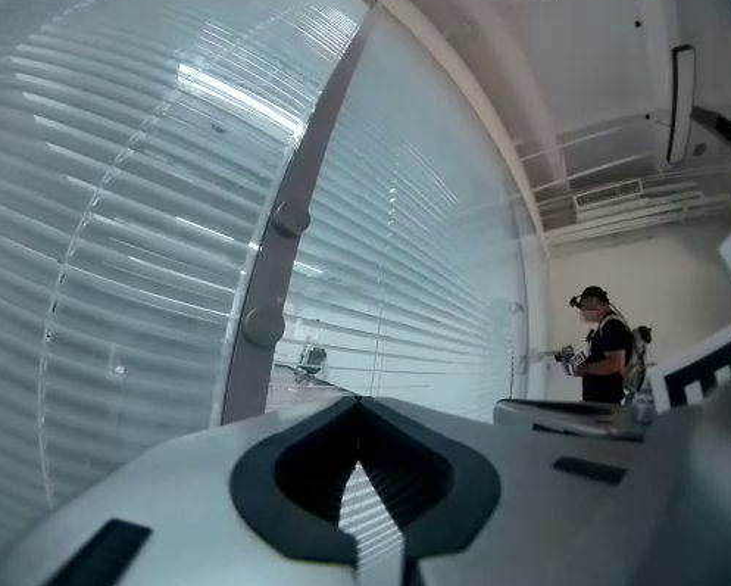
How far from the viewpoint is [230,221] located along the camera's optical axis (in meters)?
0.184

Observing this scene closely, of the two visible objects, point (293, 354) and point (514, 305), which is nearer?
point (293, 354)

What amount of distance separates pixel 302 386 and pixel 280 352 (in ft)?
0.149

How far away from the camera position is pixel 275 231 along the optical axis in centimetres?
18.2

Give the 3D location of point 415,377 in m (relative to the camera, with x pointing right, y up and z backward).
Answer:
(0.082, -0.139, -0.350)

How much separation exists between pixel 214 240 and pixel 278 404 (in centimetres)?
17.0

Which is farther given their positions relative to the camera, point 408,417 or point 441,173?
point 441,173

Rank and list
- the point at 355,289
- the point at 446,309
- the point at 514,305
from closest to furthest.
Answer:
the point at 355,289 → the point at 446,309 → the point at 514,305

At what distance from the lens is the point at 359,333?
279 millimetres

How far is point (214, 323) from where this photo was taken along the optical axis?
16.8 cm

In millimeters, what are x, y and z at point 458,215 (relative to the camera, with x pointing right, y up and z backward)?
(241, 198, -535)

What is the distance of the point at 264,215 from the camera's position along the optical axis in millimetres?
205

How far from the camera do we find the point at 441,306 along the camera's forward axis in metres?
0.428

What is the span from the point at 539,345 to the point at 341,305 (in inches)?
58.16

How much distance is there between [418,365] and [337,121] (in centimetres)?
41.4

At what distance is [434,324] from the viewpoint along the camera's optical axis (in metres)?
0.404

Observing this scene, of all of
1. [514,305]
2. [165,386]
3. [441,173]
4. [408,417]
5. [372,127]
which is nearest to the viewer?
[408,417]

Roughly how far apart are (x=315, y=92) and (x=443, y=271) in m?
0.399

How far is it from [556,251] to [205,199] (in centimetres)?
360.7

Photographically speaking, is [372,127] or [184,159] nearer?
[184,159]

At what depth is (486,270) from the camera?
63.0 centimetres

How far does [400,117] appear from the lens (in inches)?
16.57

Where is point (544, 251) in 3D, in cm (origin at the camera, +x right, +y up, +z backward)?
(212.1, 47.6, -221.1)
